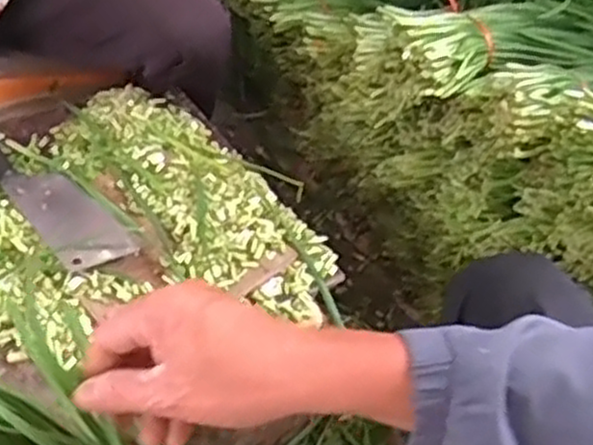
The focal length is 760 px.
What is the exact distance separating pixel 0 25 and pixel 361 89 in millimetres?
514

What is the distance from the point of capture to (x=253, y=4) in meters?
1.38

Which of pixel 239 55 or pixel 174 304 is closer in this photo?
pixel 174 304

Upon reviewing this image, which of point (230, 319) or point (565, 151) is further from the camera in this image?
point (565, 151)

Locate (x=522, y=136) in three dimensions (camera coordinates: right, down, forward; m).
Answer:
(0.257, -0.098, 0.869)

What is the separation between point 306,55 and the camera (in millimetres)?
1314

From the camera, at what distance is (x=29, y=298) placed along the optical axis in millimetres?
791

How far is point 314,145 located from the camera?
134.4 centimetres

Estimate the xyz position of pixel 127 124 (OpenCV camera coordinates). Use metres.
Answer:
(-0.223, -0.129, 1.002)

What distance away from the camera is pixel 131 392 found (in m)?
0.41

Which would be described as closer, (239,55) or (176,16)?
(176,16)

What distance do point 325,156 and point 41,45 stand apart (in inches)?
19.22

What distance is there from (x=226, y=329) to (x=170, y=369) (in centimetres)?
3.8

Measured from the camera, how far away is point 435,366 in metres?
0.40

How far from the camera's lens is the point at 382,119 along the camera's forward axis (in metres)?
1.05

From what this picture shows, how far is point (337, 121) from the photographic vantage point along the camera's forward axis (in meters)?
1.23

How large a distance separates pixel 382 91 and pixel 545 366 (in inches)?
26.48

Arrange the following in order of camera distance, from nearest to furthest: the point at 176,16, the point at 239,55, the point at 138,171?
the point at 138,171 < the point at 176,16 < the point at 239,55

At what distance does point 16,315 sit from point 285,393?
1.560ft

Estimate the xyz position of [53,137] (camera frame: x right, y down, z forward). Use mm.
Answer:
(-320, -112, 999)

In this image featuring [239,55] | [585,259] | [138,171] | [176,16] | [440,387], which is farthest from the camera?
[239,55]

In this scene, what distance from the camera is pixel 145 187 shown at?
918 mm

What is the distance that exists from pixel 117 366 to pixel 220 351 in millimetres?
74
